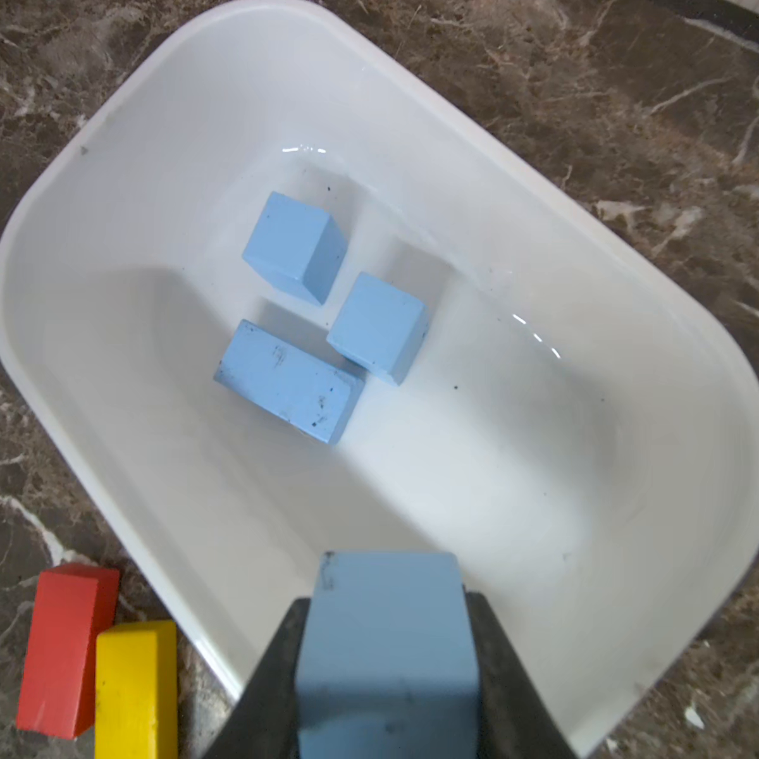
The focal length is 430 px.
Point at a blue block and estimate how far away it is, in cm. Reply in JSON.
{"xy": [386, 630], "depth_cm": 7.6}
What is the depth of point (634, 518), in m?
0.15
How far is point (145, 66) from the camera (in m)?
0.16
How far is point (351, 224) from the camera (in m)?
0.21
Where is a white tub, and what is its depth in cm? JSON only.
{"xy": [669, 315], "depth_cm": 12.1}
